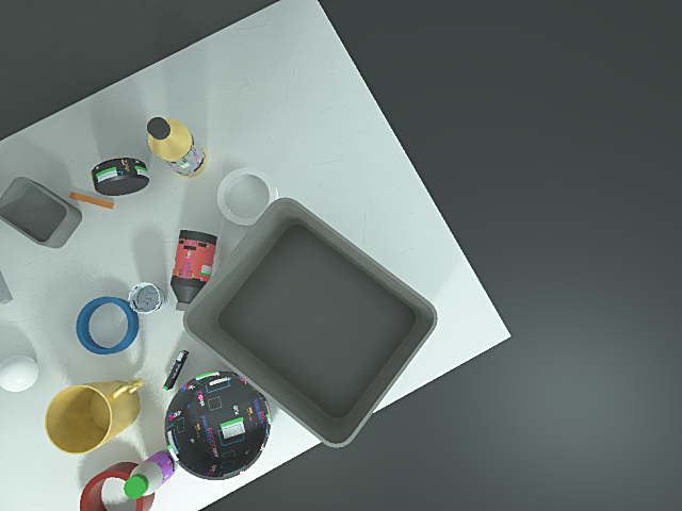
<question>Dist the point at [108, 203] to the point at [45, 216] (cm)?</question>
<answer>Approx. 10.9 cm.</answer>
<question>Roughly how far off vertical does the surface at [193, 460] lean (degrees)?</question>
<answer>Approx. 9°.</answer>
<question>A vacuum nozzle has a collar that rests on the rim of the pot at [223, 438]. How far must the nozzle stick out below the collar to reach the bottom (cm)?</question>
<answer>Approx. 6.2 cm.</answer>
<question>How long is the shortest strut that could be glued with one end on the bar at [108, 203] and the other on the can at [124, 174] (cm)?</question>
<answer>Approx. 1.5 cm.</answer>
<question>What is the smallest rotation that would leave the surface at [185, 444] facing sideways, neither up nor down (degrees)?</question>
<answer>Approx. 14°.</answer>
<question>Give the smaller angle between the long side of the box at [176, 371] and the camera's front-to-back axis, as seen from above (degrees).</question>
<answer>Approx. 27°.</answer>
